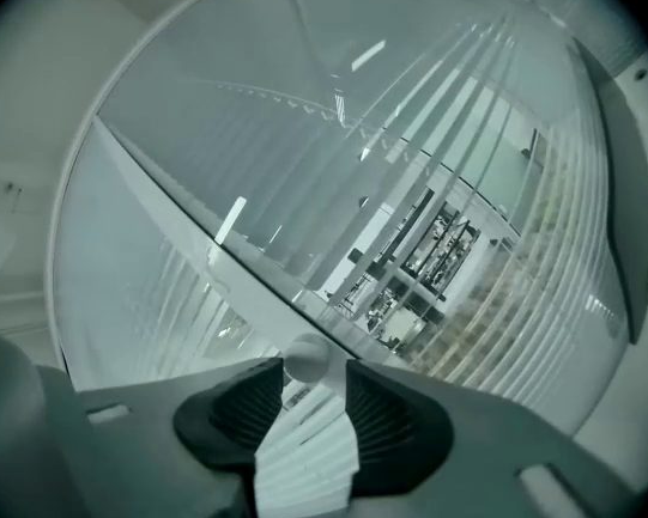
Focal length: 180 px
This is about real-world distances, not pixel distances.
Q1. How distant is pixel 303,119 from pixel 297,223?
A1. 10.5 centimetres.

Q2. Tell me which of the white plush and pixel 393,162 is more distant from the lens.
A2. No white plush in view.

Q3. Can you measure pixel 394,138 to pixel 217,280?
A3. 19.4 centimetres.

